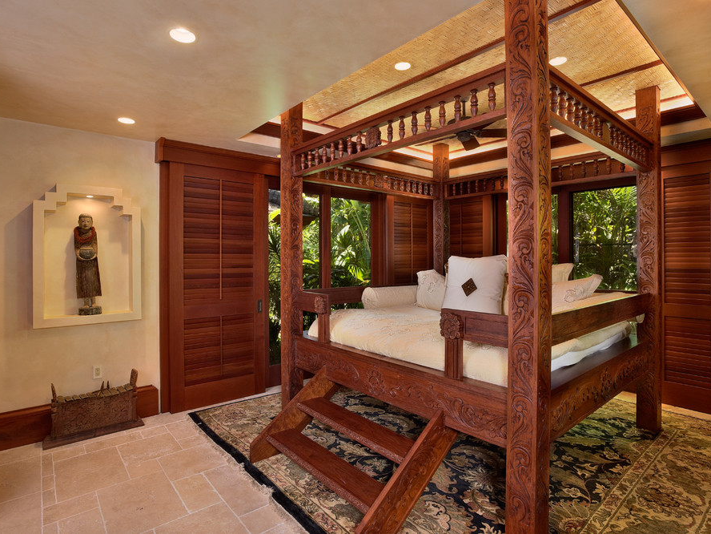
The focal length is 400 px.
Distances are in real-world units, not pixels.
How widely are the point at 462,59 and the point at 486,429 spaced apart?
227cm

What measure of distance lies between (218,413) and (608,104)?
14.4 ft

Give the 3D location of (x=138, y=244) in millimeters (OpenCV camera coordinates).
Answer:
(-1876, -189, 3516)

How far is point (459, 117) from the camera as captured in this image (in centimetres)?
193

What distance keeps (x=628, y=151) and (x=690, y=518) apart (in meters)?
2.16

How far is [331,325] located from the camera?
3.15 meters

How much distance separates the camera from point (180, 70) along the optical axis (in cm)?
227

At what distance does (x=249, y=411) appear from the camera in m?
3.58

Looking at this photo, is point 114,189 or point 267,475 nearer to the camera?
point 267,475

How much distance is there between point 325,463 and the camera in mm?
2305

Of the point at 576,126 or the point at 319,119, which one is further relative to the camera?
the point at 319,119

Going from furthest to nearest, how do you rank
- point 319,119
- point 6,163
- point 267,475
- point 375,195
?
point 375,195 → point 319,119 → point 6,163 → point 267,475

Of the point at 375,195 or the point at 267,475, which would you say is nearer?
the point at 267,475

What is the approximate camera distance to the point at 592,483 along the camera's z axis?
2332 mm

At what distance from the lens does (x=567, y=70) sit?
2.86 metres

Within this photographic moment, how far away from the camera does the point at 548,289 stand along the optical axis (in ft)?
5.47

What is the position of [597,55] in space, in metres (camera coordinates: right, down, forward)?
(1.58, -1.38, 2.62)

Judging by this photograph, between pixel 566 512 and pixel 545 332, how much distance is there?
1098mm

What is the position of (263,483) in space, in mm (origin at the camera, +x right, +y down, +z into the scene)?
(-545, 1286, 2415)

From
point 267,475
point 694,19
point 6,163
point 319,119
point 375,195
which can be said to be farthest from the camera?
point 375,195

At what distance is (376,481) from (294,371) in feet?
4.42

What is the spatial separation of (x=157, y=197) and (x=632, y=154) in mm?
3814

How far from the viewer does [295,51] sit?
208cm
